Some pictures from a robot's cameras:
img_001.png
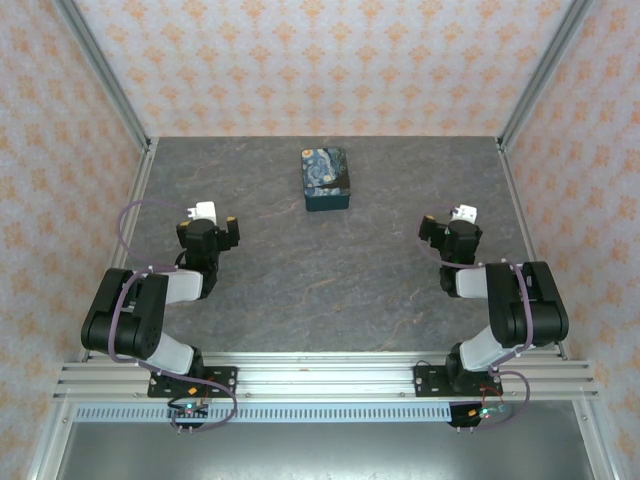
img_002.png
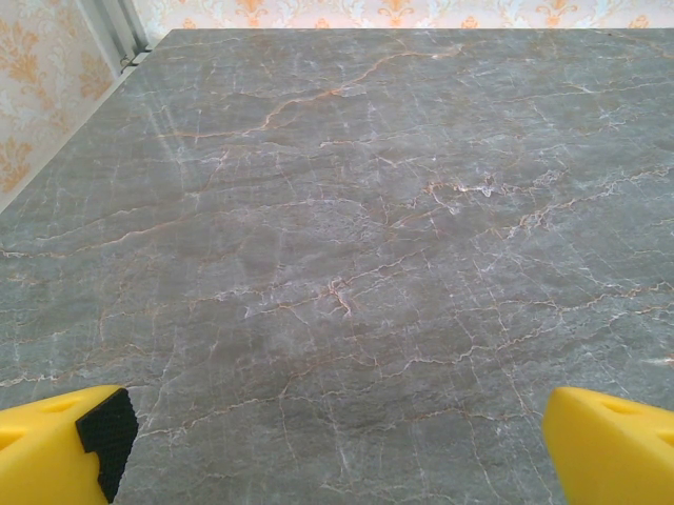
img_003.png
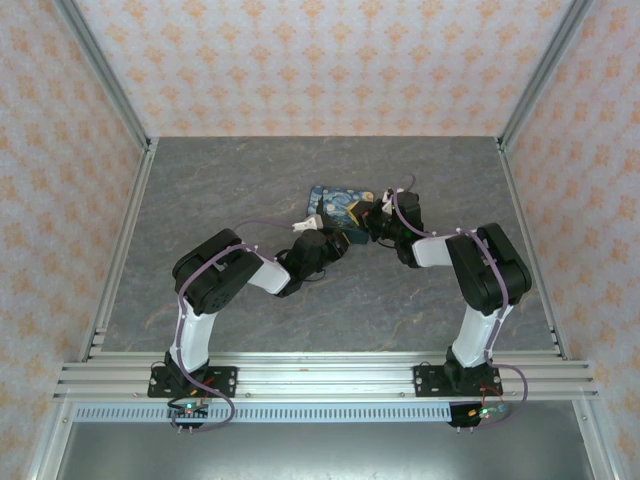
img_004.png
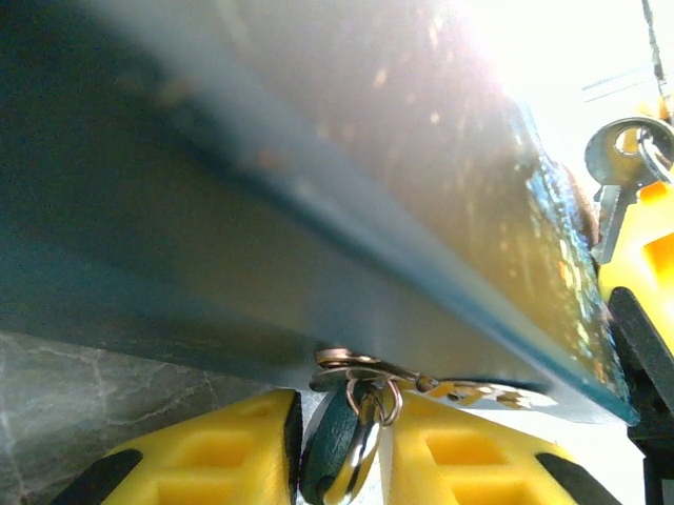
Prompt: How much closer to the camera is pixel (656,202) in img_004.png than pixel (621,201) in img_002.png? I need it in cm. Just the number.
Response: 14.9

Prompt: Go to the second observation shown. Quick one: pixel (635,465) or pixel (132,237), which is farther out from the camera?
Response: pixel (132,237)

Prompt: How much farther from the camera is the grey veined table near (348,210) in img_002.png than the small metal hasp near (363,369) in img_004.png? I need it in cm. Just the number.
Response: 17.0

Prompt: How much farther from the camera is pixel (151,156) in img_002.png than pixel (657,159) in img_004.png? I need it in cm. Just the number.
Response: 21.1

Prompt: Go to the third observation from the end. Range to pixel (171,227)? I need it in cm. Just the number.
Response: 24.2

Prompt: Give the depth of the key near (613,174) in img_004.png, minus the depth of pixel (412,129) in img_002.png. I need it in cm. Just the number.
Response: -20.0

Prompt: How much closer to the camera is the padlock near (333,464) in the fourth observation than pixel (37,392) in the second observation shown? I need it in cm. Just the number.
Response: 11.0

